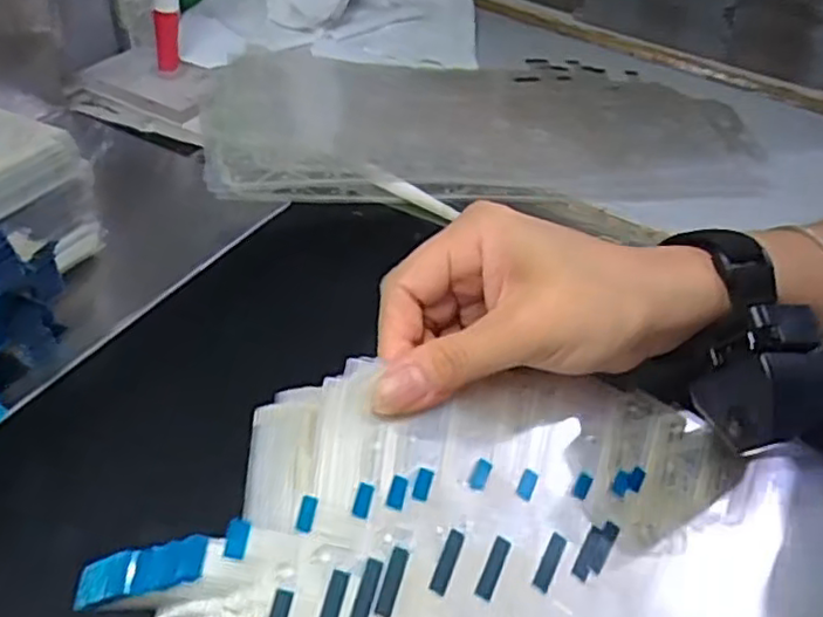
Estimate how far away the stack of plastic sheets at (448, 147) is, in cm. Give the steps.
Edges: (200, 114), (766, 179)
Actual size ≈ 40.0 cm
Apparent size = sqrt((766 - 200)^2 + (179 - 114)^2) = 570 px
Focal length ≈ 730 px
Distance from the camera = focal length * actual size / apparent size = 730 * 40.0 / 570 = 51.2 cm
